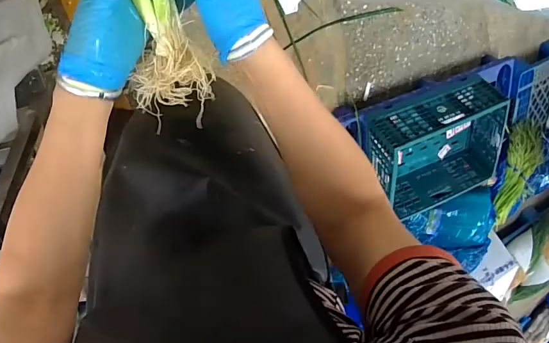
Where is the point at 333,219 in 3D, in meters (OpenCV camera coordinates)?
(0.062, 0.048, 0.398)

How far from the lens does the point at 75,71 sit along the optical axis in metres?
0.310

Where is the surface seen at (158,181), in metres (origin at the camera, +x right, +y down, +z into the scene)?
(-0.177, 0.017, 0.584)

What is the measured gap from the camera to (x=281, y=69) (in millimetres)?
348

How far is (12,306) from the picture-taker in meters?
0.272

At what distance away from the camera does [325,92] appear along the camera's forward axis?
61.63 inches

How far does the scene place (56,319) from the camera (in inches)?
11.53

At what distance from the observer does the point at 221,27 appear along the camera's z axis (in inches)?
13.02

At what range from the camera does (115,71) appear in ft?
1.074

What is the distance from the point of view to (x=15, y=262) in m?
0.288

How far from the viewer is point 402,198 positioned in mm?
1791

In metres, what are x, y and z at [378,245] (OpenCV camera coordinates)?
(0.102, 0.069, 0.362)
